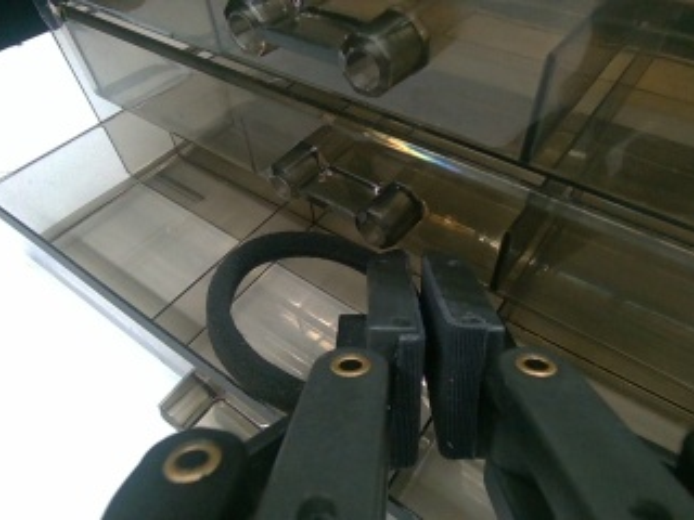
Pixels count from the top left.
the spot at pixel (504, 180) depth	3.1 in
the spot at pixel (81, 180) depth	6.5 in
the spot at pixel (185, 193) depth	7.1 in
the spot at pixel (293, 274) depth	6.0 in
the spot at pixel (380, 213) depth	3.7 in
